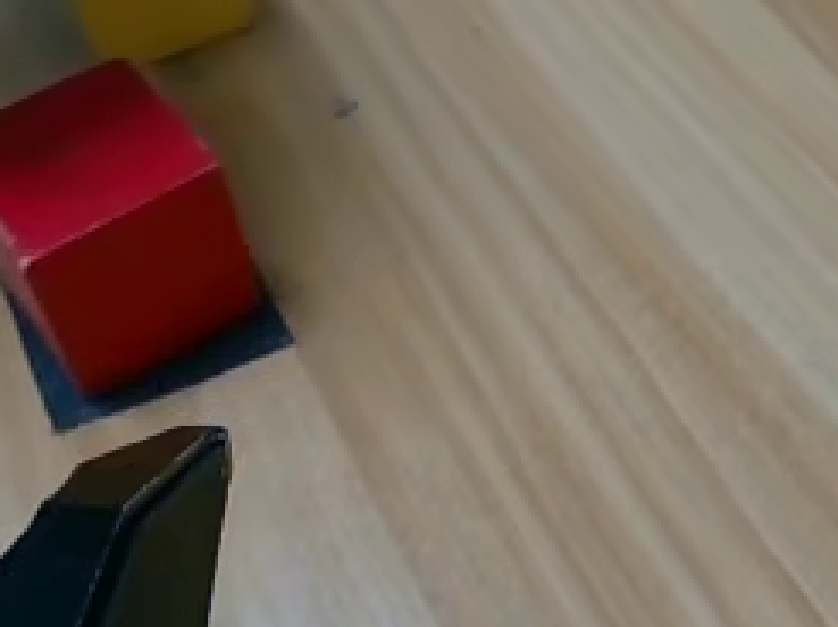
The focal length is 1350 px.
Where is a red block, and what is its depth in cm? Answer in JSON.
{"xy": [100, 195], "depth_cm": 23.7}
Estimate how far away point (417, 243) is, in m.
0.28
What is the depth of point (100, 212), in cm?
23.4
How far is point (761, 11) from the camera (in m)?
0.31
